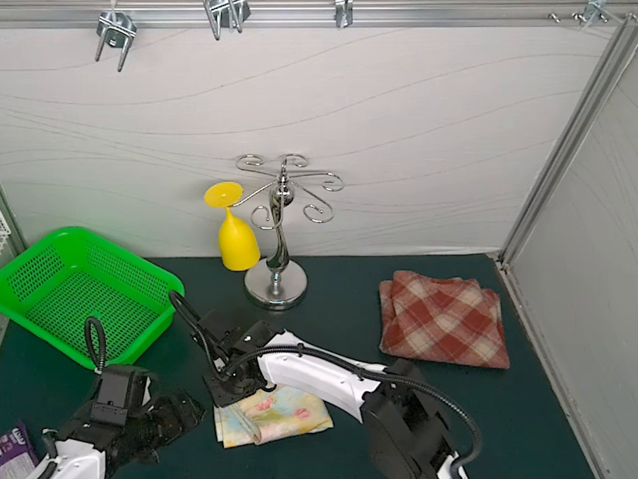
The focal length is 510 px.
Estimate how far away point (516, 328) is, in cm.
111.9
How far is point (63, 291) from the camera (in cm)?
117.0
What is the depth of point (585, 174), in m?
1.011
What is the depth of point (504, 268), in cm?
127.3
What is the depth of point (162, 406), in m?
0.791
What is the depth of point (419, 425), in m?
0.615
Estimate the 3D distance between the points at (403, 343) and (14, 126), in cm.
88.6
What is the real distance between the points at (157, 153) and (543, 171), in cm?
82.7
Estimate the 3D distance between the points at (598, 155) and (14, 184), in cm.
118.1
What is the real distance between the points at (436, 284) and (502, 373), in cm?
23.3
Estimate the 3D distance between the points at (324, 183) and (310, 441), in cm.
48.7
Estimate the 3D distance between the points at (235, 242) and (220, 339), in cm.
30.3
